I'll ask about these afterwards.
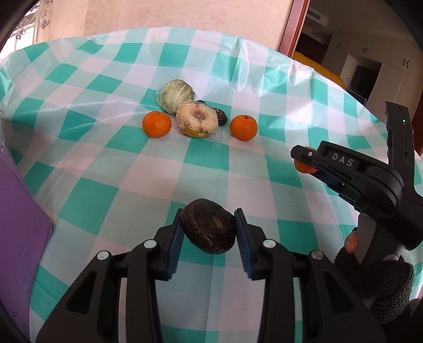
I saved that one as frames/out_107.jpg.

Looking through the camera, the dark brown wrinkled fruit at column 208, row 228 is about 97 mm away.
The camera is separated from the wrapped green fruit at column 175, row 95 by 248 mm.
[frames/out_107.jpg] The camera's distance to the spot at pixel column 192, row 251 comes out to 124 mm.
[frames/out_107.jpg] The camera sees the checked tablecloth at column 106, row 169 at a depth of 161 mm.
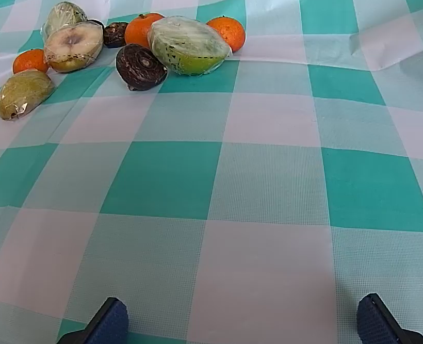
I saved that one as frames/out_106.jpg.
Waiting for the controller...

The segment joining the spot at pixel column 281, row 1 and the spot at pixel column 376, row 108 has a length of 171 mm.
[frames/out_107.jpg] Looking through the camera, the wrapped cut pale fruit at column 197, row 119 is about 217 mm away.
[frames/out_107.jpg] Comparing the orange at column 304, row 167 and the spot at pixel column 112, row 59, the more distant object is the spot at pixel column 112, row 59.
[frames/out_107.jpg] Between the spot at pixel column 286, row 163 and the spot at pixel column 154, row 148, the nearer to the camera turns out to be the spot at pixel column 154, row 148.
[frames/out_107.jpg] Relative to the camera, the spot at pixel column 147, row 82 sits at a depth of 268 mm.
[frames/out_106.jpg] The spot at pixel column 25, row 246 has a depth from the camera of 145 mm.
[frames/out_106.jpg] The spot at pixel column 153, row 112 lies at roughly 215 mm from the camera.
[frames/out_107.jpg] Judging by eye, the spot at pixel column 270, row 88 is 293 mm from the camera.
